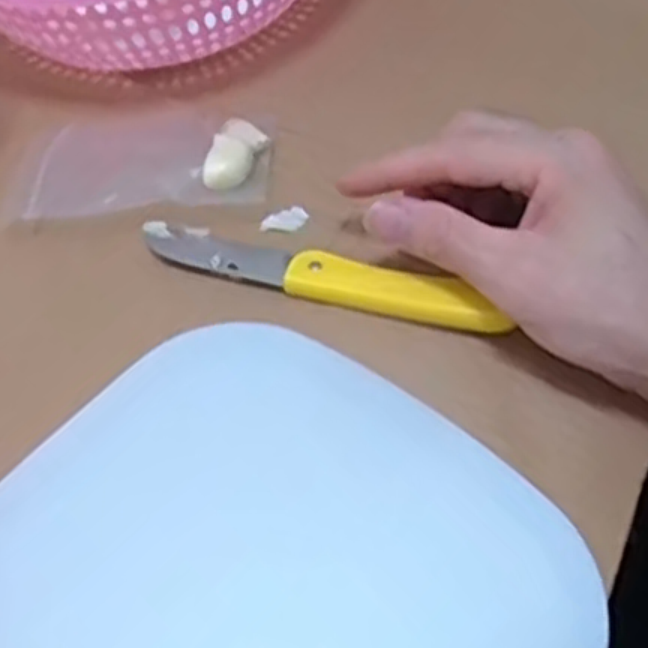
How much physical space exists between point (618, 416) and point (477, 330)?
0.067 m

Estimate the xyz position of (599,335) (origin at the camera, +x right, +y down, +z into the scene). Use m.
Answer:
(0.102, 0.004, 0.344)

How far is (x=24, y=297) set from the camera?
0.431m

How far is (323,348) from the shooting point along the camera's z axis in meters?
0.387

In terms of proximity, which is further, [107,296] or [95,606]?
[107,296]

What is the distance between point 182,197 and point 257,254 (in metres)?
0.050

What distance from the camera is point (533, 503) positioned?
0.348m

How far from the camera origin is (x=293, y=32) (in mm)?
533

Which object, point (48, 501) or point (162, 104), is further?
point (162, 104)

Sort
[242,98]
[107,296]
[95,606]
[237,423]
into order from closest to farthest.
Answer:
[95,606] < [237,423] < [107,296] < [242,98]

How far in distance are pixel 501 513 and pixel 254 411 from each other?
0.337ft

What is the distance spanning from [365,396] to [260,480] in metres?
0.051

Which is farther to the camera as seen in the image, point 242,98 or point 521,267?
point 242,98

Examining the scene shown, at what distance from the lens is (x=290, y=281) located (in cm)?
40.7

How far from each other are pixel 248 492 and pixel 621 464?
147 millimetres

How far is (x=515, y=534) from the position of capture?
1.129ft

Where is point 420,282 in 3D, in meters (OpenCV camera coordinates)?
(0.041, -0.017, 0.395)

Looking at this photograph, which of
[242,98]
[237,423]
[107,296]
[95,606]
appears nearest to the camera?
[95,606]

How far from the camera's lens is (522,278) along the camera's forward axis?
13.69 inches

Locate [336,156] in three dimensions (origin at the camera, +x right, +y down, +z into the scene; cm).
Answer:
(0.6, -8.3, 46.7)

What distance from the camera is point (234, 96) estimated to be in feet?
1.638

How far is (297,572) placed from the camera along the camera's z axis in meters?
0.346

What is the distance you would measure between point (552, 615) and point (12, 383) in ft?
0.772
